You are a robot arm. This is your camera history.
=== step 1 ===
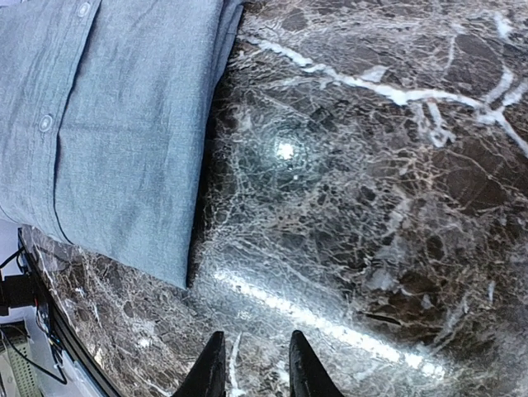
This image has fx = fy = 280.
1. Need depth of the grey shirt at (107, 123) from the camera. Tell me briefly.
Close to 0.158 m.
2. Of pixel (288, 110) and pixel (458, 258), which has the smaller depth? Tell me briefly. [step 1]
That's pixel (458, 258).
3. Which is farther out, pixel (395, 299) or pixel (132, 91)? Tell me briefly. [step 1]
I'd go with pixel (132, 91).
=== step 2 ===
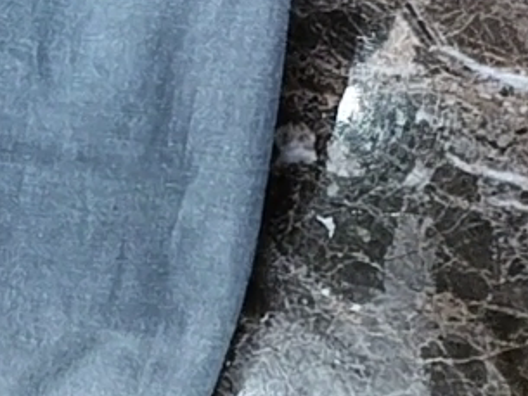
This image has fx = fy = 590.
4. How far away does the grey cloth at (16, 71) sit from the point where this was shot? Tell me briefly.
The depth is 0.123 m.
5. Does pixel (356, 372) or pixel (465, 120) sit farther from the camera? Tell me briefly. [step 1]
That's pixel (356, 372).
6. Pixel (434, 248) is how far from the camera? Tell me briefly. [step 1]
About 0.104 m.
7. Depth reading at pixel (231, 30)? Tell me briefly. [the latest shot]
Looks like 0.129 m.
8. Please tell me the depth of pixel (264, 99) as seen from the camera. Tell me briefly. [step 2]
Around 0.132 m.
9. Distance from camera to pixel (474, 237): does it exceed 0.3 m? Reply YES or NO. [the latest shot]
NO
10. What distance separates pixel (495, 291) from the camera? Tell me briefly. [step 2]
The camera is 0.123 m from pixel (495, 291).
